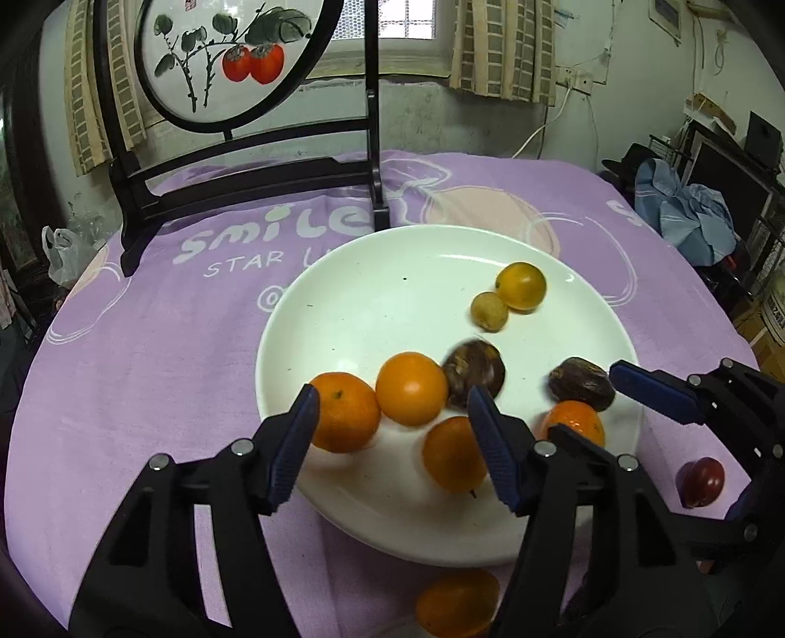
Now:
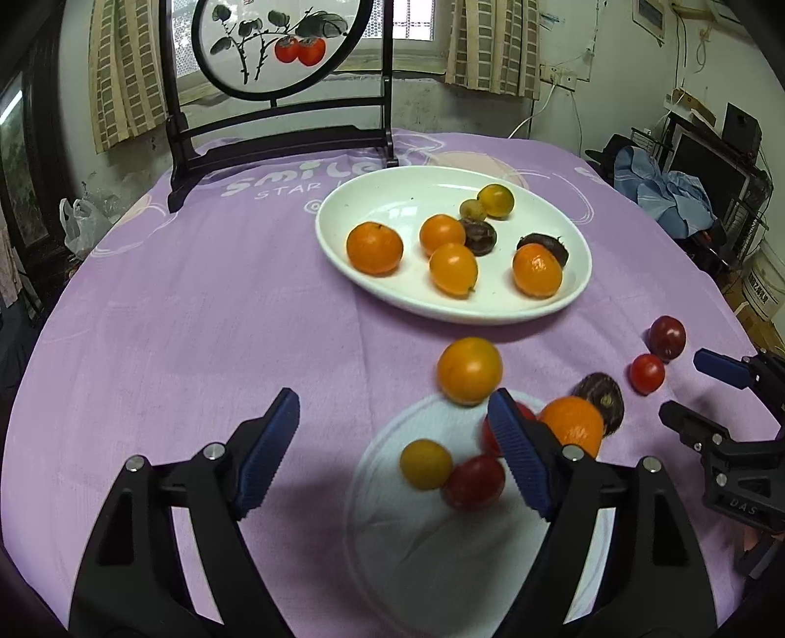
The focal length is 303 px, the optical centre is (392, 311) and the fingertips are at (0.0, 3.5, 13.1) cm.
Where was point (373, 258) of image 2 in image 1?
[340, 438]
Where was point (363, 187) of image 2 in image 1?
[335, 269]
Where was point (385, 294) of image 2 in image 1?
[352, 530]
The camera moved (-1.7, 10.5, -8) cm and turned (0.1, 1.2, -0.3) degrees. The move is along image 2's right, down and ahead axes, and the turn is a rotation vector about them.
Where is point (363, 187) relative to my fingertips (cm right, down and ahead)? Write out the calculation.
Match in image 1: (335, 269)
Lens distortion: too large to triangulate
Depth by eye ≈ 31.2 cm
Right of the camera ≈ -3.2 cm
Down from the camera ≈ -13.6 cm
Offset = (right, down, depth) - fingertips = (-3.2, -13.6, 31.2) - (0.0, 3.5, 13.1) = (-3.2, -17.1, 18.1) cm
Would the fingertips close on that exact spot? no
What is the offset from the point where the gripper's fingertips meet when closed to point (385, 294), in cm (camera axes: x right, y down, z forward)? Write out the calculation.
Match in image 1: (352, 530)
Lens distortion: too large to triangulate
Depth by eye ≈ 18.5 cm
Right of the camera = (x - centre x) * depth / focal length = (385 - 392) * 18.5 / 303 = -0.4 cm
Down from the camera = (y - centre y) * depth / focal length = (294 - 311) * 18.5 / 303 = -1.0 cm
Offset = (right, down, depth) - fingertips = (-0.4, -1.0, 18.5) - (0.0, 3.5, 13.1) = (-0.4, -4.5, 5.4) cm
Would the fingertips close on that exact spot? no
